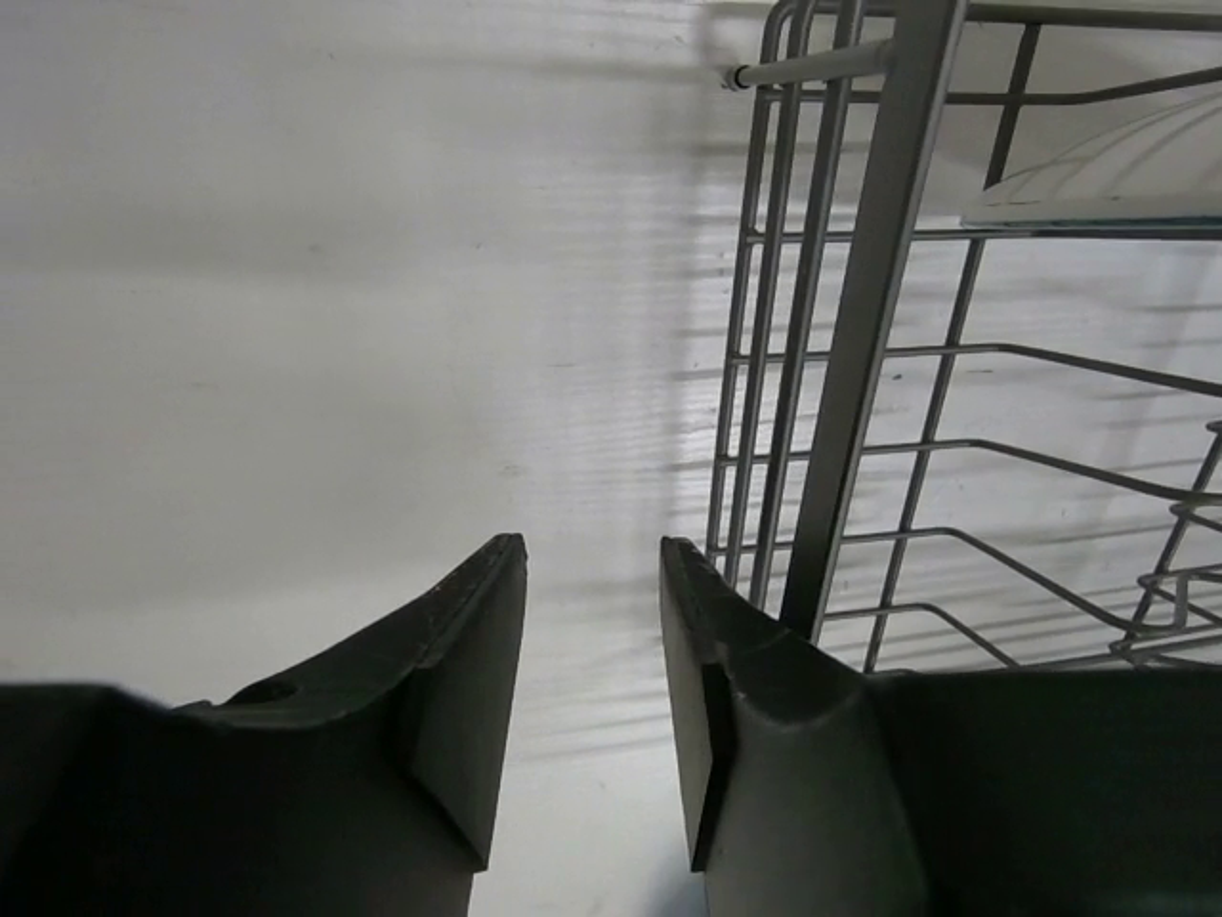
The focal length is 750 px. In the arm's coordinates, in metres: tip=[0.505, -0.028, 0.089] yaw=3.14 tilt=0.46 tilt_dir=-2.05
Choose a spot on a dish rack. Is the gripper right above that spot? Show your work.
Dish rack: pixel (1159, 625)
Where the gripper would land: (540, 413)
Error right in the image ≈ 0.255 m
Error up in the image ≈ -0.123 m
Image right, in the arm's axes = (cos(yaw), sin(yaw)) = (cos(3.14), sin(3.14)) = (-1.000, 0.002)
Image up, in the arm's axes = (-sin(yaw), cos(yaw)) = (-0.002, -1.000)
Move = error right × image right + error up × image up = 0.255 × (-1.000, 0.002) + (-0.123) × (-0.002, -1.000) = (-0.255, 0.124) m
Goal = tip + move = (0.505, -0.028) + (-0.255, 0.124) = (0.250, 0.096) m
Length of the move = √((-0.255)² + 0.124²) = 0.284 m
Lined up (within 0.02 m)? 0.284 ≥ 0.02, so no
